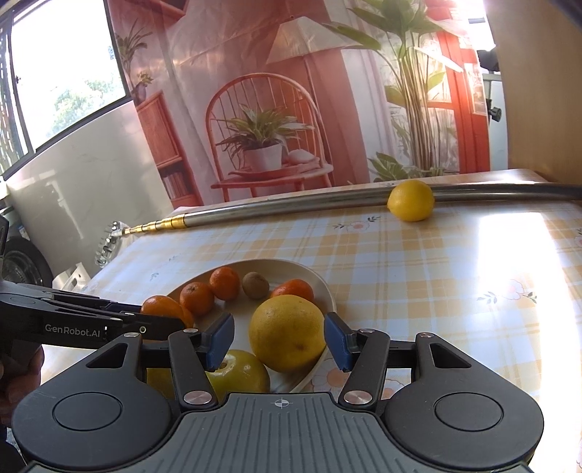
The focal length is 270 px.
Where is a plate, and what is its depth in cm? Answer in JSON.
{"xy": [277, 271], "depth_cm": 28.5}
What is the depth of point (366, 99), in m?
0.641
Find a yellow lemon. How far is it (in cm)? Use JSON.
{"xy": [411, 201], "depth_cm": 30.5}
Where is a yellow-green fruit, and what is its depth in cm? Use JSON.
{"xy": [286, 327], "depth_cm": 16.5}
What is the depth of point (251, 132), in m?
0.826
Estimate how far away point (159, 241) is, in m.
0.533
